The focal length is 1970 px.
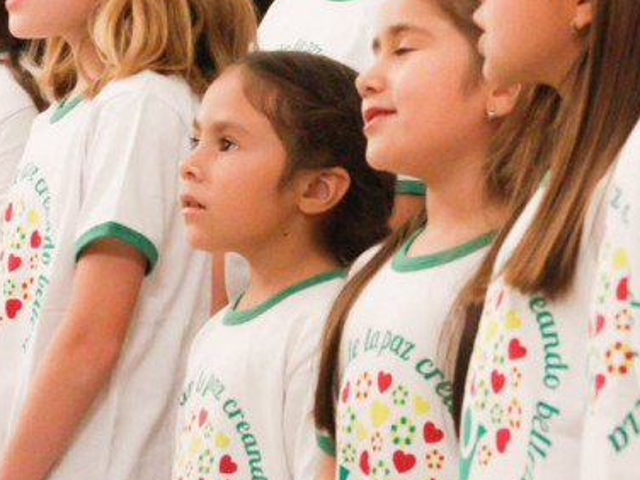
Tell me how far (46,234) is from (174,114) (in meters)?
0.23

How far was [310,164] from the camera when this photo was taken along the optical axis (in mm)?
2430

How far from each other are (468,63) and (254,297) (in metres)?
0.43

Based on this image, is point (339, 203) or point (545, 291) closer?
point (545, 291)

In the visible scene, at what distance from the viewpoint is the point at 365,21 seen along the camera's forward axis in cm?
264

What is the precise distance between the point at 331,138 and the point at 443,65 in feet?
0.99

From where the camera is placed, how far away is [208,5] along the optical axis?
2.70m

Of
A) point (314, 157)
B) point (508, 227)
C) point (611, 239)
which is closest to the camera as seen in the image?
point (611, 239)

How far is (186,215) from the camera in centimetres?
241

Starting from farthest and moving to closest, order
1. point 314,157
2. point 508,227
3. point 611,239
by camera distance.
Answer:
point 314,157, point 508,227, point 611,239

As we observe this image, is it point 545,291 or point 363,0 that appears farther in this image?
point 363,0

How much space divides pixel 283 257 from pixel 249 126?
0.17 meters

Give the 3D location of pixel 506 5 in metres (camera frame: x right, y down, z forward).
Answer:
(0.18, -0.23, 1.94)

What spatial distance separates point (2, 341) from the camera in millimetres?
2642

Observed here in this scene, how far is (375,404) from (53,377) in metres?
0.58

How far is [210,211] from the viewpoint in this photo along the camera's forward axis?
2379 mm

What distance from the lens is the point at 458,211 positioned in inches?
84.2

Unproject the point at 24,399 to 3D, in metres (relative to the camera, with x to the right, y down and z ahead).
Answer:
(-0.38, 0.20, 2.51)

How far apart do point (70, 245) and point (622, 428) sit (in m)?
1.13

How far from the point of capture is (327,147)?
2.44 m

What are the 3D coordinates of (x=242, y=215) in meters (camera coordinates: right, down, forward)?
(-0.09, -0.03, 2.37)

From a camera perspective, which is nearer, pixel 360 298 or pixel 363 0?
pixel 360 298

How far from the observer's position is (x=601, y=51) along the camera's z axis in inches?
70.1
